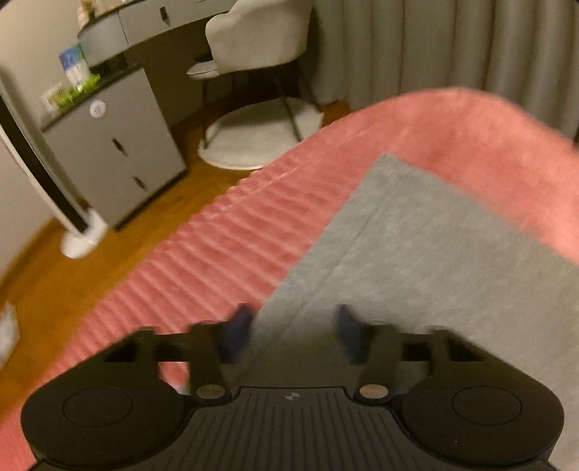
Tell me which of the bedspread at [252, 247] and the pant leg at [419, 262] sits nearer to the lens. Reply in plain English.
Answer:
Of the pant leg at [419, 262] and the bedspread at [252, 247], the one nearer the lens is the pant leg.
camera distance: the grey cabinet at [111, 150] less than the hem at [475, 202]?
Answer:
no
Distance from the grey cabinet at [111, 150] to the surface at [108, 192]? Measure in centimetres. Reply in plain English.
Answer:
The grey cabinet at [111, 150] lies at a distance from the surface at [108, 192] of about 16.8 centimetres.
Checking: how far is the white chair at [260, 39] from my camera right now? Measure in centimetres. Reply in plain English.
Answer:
The range from the camera to the white chair at [260, 39] is 78.6 centimetres.
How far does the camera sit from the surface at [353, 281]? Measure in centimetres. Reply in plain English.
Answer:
The camera sees the surface at [353, 281] at a depth of 15.2 centimetres.
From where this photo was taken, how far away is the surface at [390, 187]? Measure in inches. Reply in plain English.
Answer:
The depth of the surface at [390, 187] is 7.7 inches.
